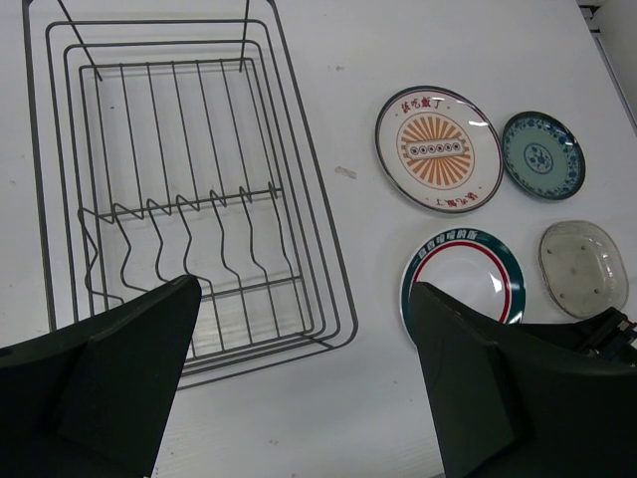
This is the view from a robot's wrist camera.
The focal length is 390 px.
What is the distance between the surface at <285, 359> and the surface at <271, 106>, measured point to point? 329 millimeters
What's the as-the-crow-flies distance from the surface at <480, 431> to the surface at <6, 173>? 526 millimeters
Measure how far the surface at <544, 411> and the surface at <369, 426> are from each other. 425 millimeters
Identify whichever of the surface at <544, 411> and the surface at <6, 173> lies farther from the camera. the surface at <6, 173>
